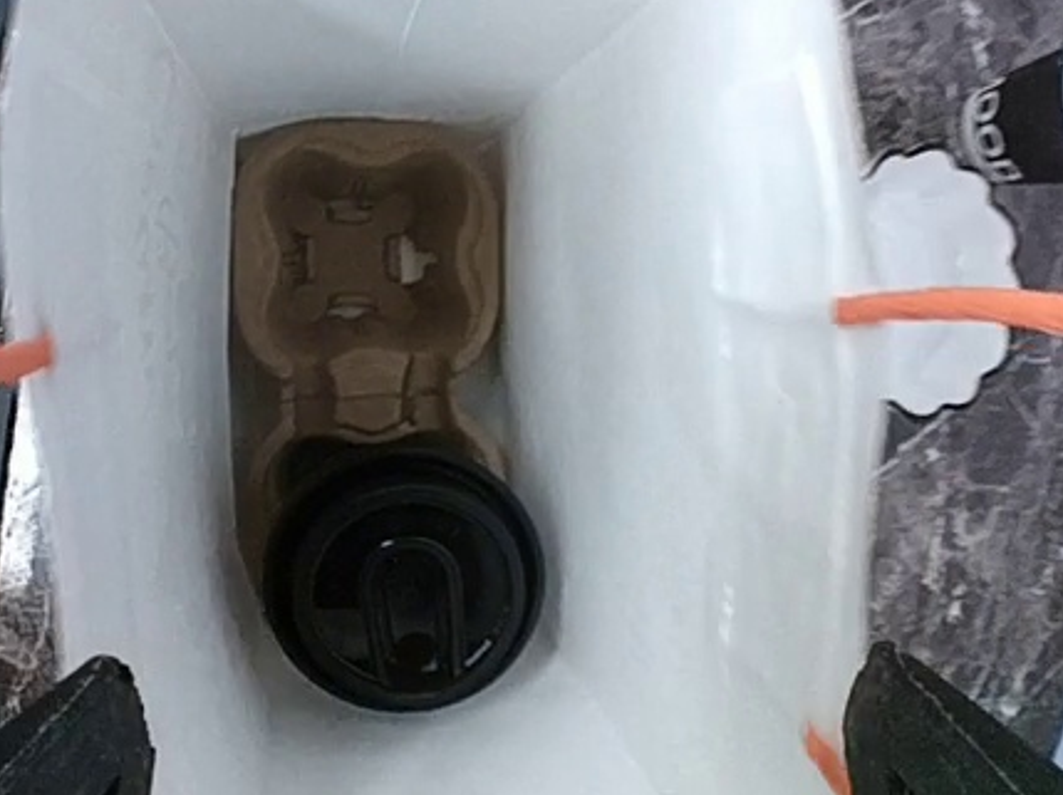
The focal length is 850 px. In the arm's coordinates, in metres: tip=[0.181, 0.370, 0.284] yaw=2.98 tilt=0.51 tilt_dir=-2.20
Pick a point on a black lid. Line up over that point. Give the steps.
Black lid: at (402, 570)
Where the gripper would land: (354, 423)
Error right in the image ≈ 0.008 m
Error up in the image ≈ -0.035 m
Image right, in the arm's axes = (cos(yaw), sin(yaw)) = (cos(2.98), sin(2.98)) = (-0.987, 0.161)
Image up, in the arm's axes = (-sin(yaw), cos(yaw)) = (-0.161, -0.987)
Move = error right · image right + error up · image up = 0.008 · (-0.987, 0.161) + (-0.035) · (-0.161, -0.987) = (-0.002, 0.036) m
New position = tip + move = (0.181, 0.370) + (-0.002, 0.036) = (0.179, 0.406) m
Length of the move = √((-0.002)² + 0.036²) = 0.036 m
Lined up before the move (within 0.02 m)? 0.036 ≥ 0.02, so no
